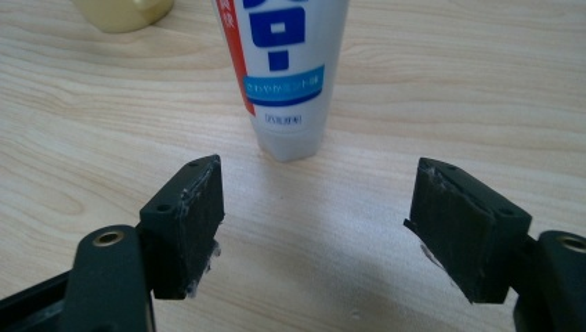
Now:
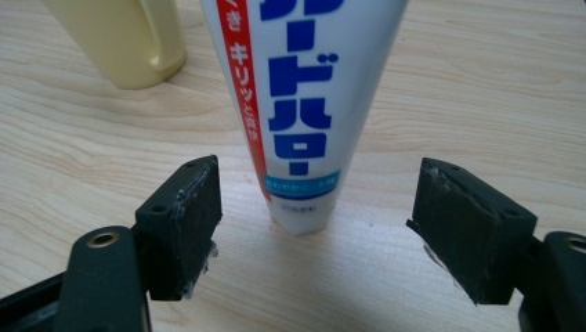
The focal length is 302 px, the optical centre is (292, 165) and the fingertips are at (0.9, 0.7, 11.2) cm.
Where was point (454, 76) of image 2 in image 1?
[451, 13]
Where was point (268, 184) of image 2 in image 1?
[249, 89]
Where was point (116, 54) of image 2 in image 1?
out of view
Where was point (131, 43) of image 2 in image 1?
out of view
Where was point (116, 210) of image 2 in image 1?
[100, 144]
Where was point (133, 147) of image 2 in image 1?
[118, 86]
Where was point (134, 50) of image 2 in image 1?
out of view
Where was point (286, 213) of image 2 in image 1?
[272, 129]
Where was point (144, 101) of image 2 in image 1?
[130, 44]
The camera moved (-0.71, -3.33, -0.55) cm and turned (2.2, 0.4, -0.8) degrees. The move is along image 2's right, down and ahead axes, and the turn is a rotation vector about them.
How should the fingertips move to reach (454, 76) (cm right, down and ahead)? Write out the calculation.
In image 1: (451, 13)
Lens distortion: small
Without the rotation = (451, 13) rotated by (-2.2, -0.4, 0.8) degrees = (447, 30)
Parallax in y = 30 - 76 = -46 px
Pixels from centre = 30 - 165 = -135 px
Depth = (focal length * move down - pixels from centre * move ahead) / parallax = (302 * (-3.33) - (-135) * (-0.55)) / (-46) = (-1005.66 - 74.25) / (-46) = -1079.91 / (-46) = 23.5 cm
Right of the camera = (x - centre x) * depth / focal length = (454 - 292) * 23.5 / 302 = 12.6 cm
Down from the camera = (y - centre y) * depth / focal length = (76 - 165) * 23.5 / 302 = -6.9 cm
From the fingertips = (right, down, depth) - fingertips = (12.6, -6.9, 23.5) - (0.9, 0.7, 11.2) = (11.7, -7.6, 12.3) cm
Would the fingertips close on that exact spot? no
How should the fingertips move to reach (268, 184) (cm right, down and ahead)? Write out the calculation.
In image 1: (249, 89)
Lens distortion: small
Without the rotation = (249, 89) rotated by (-2.2, -0.4, 0.8) degrees = (248, 101)
Parallax in y = 101 - 184 = -83 px
Pixels from centre = 101 - 165 = -64 px
Depth = (focal length * move down - pixels from centre * move ahead) / parallax = (302 * (-3.33) - (-64) * (-0.55)) / (-83) = (-1005.66 - 35.2) / (-83) = -1040.86 / (-83) = 12.5 cm
Right of the camera = (x - centre x) * depth / focal length = (268 - 292) * 12.5 / 302 = -1.0 cm
Down from the camera = (y - centre y) * depth / focal length = (184 - 165) * 12.5 / 302 = 0.8 cm
From the fingertips = (right, down, depth) - fingertips = (-1.0, 0.8, 12.5) - (0.9, 0.7, 11.2) = (-1.9, 0.1, 1.3) cm
Would the fingertips close on that exact spot? maybe
